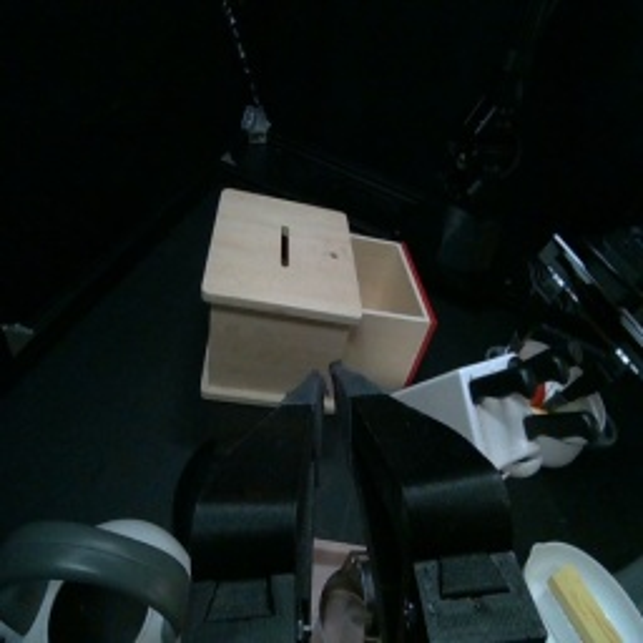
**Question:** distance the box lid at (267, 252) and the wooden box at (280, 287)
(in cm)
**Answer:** 3.9 cm

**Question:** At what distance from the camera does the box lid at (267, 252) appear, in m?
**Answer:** 0.366 m

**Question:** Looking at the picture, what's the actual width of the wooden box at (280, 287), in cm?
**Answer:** 13.3 cm

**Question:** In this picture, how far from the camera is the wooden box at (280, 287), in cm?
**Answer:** 34.1 cm

